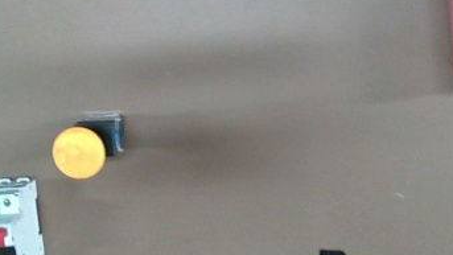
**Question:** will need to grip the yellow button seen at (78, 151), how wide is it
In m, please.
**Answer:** 0.039 m.

